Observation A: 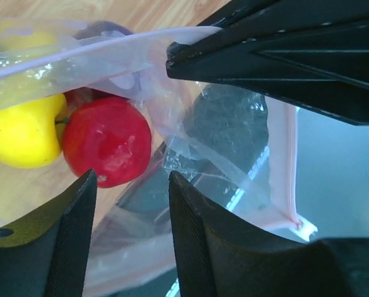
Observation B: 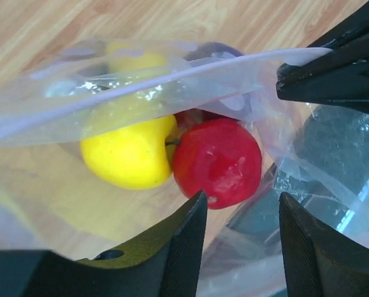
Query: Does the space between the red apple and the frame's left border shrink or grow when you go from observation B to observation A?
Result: shrink
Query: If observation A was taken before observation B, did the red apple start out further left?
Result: yes
